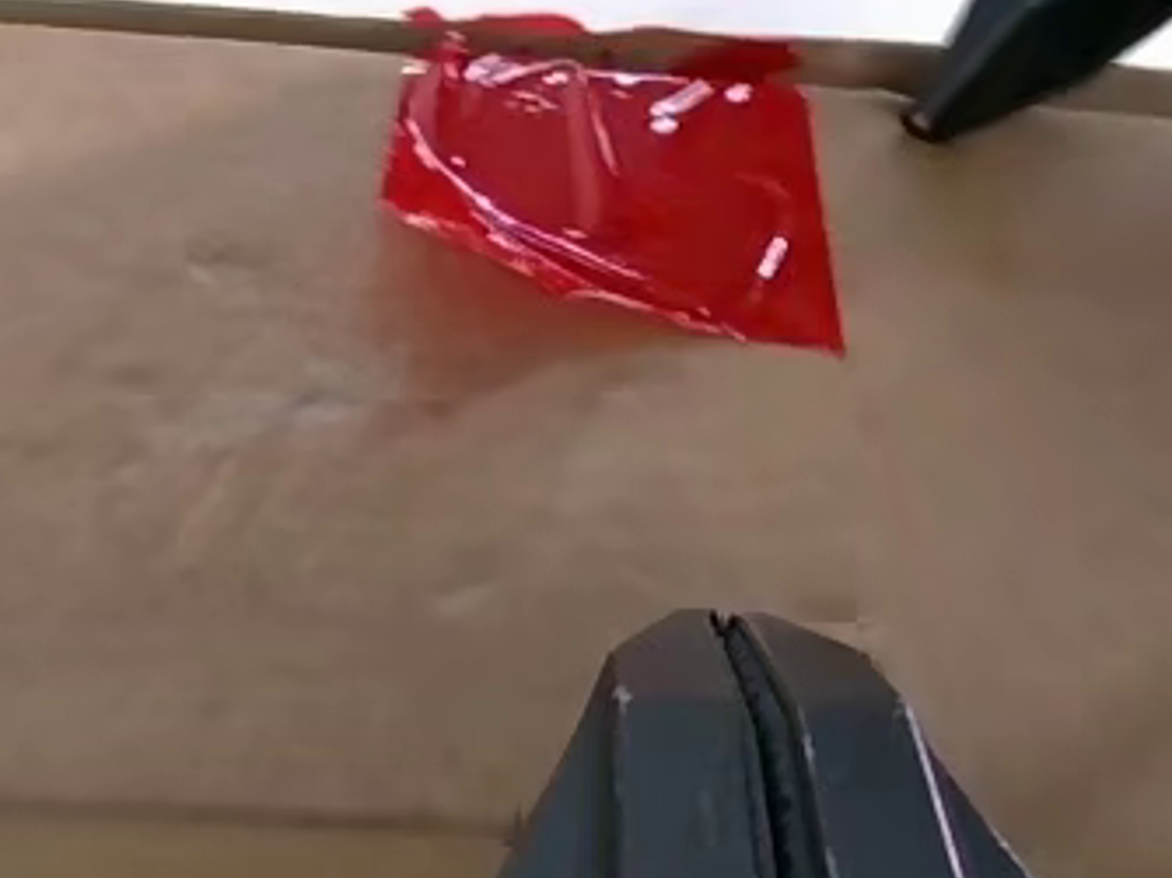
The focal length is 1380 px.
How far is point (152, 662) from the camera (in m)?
0.105
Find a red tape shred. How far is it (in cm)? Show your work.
Pixel: (645, 190)
Opposite edges: (388, 144), (818, 200)
Apparent size = √((818 - 388)² + (200 - 144)²) = 434 px
True size ≈ 4.4 cm
Depth = focal length × true size / apparent size = 1380 × 4.4 / 434 = 14.0 cm
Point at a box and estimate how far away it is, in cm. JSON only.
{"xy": [162, 550], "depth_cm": 11.1}
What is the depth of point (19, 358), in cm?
12.1
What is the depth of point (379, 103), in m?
0.144
